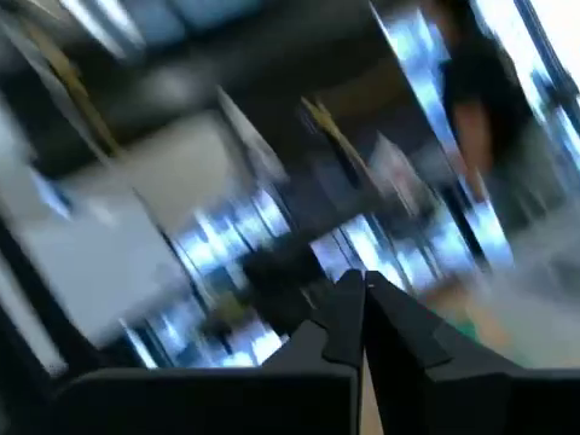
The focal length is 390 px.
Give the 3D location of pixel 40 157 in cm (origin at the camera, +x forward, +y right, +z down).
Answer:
(245.3, -146.3, -35.3)

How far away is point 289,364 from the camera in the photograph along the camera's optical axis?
0.198 ft

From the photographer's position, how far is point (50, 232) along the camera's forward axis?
240.6 centimetres

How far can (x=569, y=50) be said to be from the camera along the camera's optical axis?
2.41 meters

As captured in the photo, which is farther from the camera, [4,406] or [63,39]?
[63,39]

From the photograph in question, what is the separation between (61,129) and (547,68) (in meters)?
3.12

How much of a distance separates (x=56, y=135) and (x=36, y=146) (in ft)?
0.40

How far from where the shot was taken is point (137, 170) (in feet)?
8.45

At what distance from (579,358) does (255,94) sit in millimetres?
2502

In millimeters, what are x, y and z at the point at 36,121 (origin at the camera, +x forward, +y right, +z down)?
(2462, -1489, -569)

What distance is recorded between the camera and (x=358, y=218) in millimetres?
2662

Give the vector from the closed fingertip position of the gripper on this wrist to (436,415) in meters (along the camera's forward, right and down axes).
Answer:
(-0.056, -0.001, 0.008)

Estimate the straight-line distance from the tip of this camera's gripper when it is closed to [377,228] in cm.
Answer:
262.0

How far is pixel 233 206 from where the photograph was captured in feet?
8.59

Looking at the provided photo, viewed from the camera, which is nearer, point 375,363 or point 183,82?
point 375,363

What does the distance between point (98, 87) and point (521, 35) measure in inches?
108.55

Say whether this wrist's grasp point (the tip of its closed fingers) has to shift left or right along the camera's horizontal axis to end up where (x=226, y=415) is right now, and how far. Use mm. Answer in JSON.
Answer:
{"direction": "left", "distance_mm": 27}

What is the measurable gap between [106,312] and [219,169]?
110.0 centimetres

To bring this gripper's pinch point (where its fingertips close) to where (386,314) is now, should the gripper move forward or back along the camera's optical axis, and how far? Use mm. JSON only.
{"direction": "back", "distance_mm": 30}

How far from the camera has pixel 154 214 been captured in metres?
2.58

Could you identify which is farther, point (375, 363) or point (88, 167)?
point (88, 167)

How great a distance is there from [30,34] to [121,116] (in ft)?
2.23

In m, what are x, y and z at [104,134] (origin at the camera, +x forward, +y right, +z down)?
(2.560, -1.147, -0.517)

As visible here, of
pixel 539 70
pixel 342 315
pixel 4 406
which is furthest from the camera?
pixel 539 70

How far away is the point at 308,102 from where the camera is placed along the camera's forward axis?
2663 millimetres

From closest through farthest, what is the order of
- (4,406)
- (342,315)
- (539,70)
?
(342,315), (4,406), (539,70)

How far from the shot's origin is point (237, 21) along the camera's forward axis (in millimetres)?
2652
